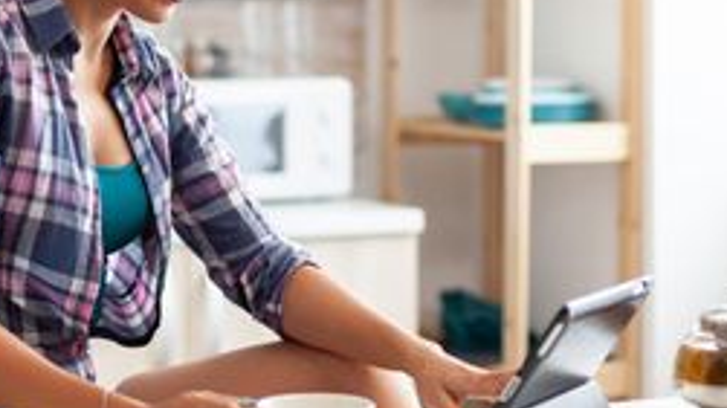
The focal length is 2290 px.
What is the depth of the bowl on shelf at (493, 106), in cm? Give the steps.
Endpoints: (438, 105), (599, 102)
True size ≈ 33.5 cm
Apparent size = √((599 - 438)² + (105 - 102)²) = 161 px
Depth = focal length × true size / apparent size = 2290 × 33.5 / 161 = 476.5 cm
